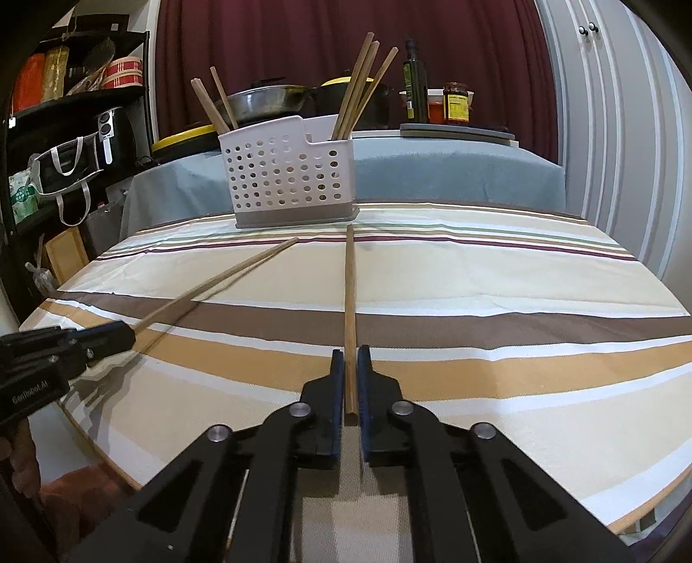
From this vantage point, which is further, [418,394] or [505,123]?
[505,123]

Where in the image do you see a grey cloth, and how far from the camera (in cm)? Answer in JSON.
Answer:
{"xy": [454, 173], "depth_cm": 47.0}

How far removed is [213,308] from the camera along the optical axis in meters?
0.19

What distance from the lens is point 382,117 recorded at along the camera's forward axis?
0.61 m

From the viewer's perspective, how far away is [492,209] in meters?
0.36

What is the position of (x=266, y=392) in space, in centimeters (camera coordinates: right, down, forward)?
(-4.1, 4.9, 12.0)

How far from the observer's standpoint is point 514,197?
0.46m

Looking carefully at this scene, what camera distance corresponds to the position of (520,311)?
0.15 meters

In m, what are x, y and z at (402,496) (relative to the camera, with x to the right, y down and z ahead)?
(0.019, 0.073, 0.074)

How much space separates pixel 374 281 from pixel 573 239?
29.2 centimetres

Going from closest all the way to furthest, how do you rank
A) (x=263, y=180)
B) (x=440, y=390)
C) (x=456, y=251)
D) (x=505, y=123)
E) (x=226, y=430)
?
(x=226, y=430), (x=440, y=390), (x=456, y=251), (x=263, y=180), (x=505, y=123)

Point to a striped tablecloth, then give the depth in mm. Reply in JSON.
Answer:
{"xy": [475, 277], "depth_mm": 193}

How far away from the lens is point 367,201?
1.398 feet

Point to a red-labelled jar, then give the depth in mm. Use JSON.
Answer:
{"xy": [457, 103], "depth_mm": 493}

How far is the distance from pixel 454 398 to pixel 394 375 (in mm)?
31

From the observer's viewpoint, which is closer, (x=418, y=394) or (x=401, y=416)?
(x=401, y=416)

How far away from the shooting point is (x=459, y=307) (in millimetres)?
162

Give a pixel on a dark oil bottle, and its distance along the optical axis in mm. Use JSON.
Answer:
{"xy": [414, 82], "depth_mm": 501}

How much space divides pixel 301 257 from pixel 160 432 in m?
0.19

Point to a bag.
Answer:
[65, 173]

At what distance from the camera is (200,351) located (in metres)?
0.15

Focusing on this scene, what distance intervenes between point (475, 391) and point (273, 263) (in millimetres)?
203

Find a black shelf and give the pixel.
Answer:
(73,108)
